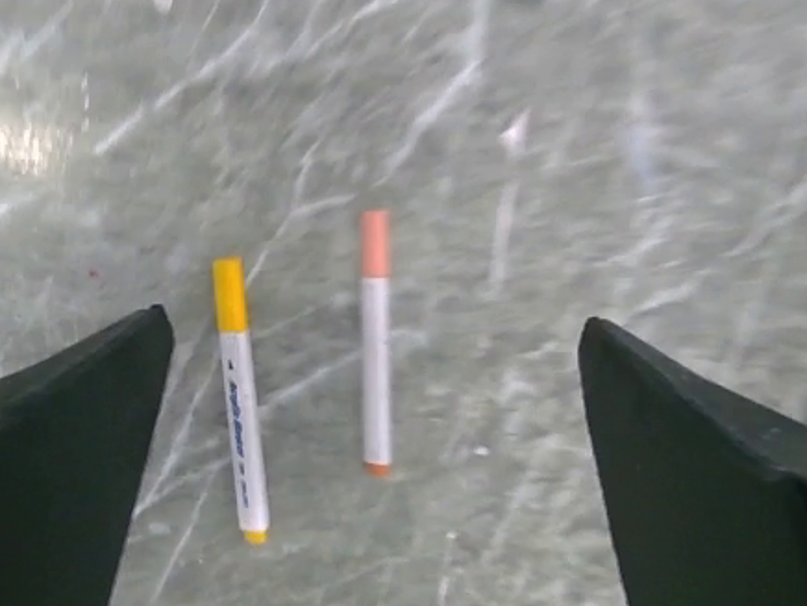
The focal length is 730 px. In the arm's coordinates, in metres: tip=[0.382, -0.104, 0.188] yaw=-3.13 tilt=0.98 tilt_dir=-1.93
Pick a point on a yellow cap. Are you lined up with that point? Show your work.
Yellow cap: at (226, 293)
Where the gripper would land, going straight down: (195, 288)
Error right in the image ~ 0.011 m
Error up in the image ~ -0.002 m
Image right, in the arm's axes = (cos(yaw), sin(yaw)) = (cos(-3.13), sin(-3.13)) = (-1.000, -0.012)
Image up, in the arm's axes = (-sin(yaw), cos(yaw)) = (0.012, -1.000)
Move = error right * image right + error up * image up = 0.011 * (-1.000, -0.012) + (-0.002) * (0.012, -1.000) = (-0.011, 0.002) m
New position = tip + move = (0.382, -0.104) + (-0.011, 0.002) = (0.371, -0.102) m
Distance to move = sqrt((-0.011)**2 + 0.002**2) = 0.011 m
Lined up (within 0.02 m)? 0.011 < 0.02, so yes
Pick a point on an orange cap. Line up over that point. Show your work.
Orange cap: at (374, 243)
Where the gripper would land, going straight down: (195, 288)
Error right in the image ~ 0.077 m
Error up in the image ~ 0.020 m
Image right, in the arm's axes = (cos(yaw), sin(yaw)) = (cos(-3.13), sin(-3.13)) = (-1.000, -0.012)
Image up, in the arm's axes = (-sin(yaw), cos(yaw)) = (0.012, -1.000)
Move = error right * image right + error up * image up = 0.077 * (-1.000, -0.012) + 0.020 * (0.012, -1.000) = (-0.077, -0.021) m
New position = tip + move = (0.382, -0.104) + (-0.077, -0.021) = (0.305, -0.125) m
Distance to move = sqrt((-0.077)**2 + (-0.021)**2) = 0.080 m
Already lined up (within 0.02 m)? 0.080 >= 0.02, so no
